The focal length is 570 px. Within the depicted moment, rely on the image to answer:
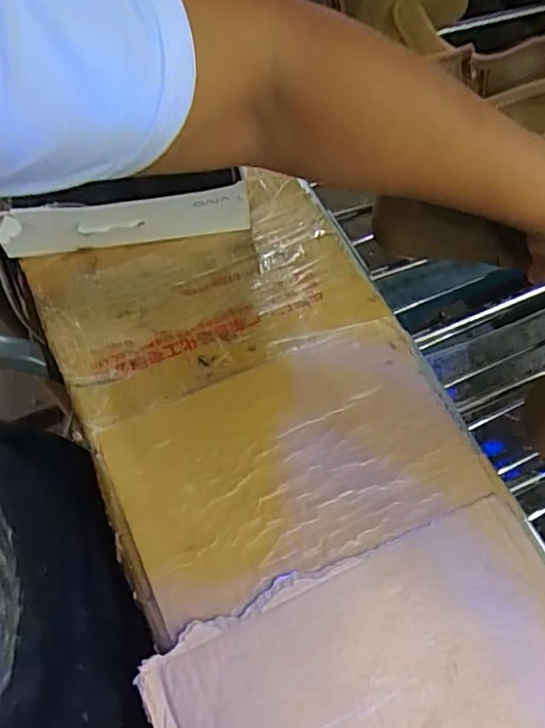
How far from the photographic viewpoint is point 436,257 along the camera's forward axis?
508 millimetres

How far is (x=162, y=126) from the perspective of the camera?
0.256 m

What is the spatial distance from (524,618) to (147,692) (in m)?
0.217

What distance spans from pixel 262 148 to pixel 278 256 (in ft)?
0.482

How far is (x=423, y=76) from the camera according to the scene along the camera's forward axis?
308 millimetres

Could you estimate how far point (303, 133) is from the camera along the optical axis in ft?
1.014

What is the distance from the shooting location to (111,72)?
0.757 ft

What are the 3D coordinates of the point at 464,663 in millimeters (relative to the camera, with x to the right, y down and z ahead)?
(111, 173, 302)

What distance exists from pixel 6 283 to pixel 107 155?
461mm

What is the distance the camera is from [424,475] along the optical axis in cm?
36.2

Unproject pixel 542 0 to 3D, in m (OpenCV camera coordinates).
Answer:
(0.337, -0.444, 0.720)

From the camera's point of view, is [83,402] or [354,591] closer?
[354,591]

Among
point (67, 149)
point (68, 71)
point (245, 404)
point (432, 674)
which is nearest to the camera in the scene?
point (68, 71)

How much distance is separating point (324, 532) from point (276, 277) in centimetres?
20.0

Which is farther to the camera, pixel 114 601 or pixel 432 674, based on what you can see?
pixel 114 601

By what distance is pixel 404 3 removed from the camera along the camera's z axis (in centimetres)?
49.8

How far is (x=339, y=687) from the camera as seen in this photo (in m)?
0.299

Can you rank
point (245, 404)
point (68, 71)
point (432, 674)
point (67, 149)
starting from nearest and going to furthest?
point (68, 71) → point (67, 149) → point (432, 674) → point (245, 404)

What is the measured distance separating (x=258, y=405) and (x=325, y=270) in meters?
0.127

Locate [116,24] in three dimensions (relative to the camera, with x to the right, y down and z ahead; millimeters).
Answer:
(-57, -124, 230)

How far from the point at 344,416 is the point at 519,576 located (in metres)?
0.150

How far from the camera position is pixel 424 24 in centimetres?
54.1

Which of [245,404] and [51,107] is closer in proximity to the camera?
[51,107]
